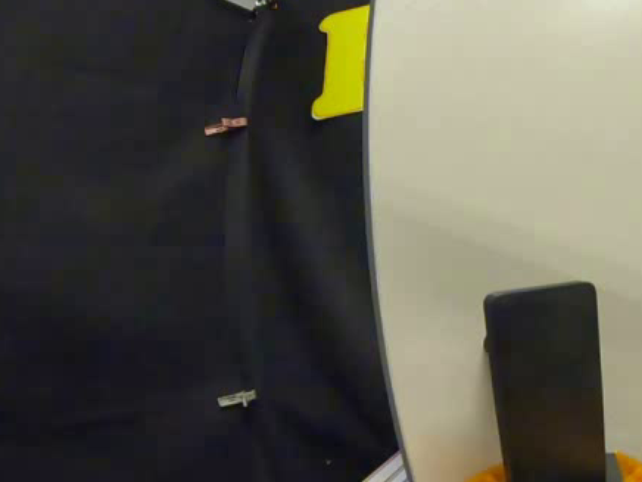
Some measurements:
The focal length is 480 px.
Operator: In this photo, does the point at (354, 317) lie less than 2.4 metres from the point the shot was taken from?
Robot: Yes.
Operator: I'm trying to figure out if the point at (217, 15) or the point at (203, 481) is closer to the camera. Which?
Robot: The point at (203, 481).
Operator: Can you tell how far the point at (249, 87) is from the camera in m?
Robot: 1.171 metres.
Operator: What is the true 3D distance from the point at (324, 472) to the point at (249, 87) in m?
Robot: 1.056 metres.
